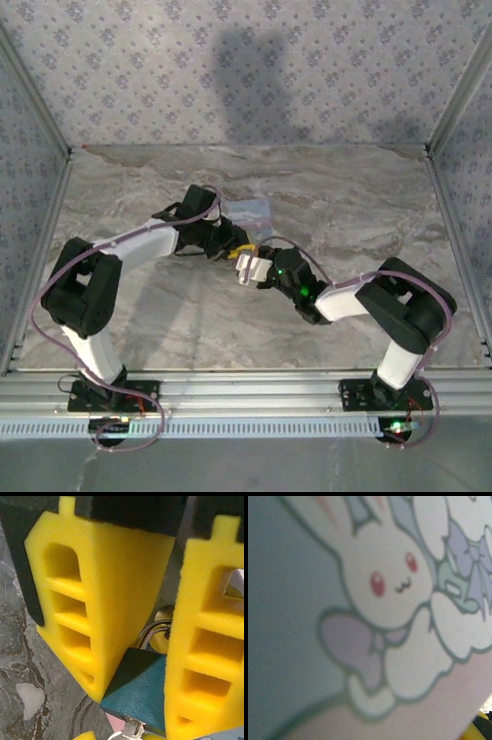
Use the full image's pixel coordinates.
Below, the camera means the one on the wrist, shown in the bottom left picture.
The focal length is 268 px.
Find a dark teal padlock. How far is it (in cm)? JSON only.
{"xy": [134, 687], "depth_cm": 9.2}
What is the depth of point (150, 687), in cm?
9.0
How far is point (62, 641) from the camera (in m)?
0.084
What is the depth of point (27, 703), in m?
0.155
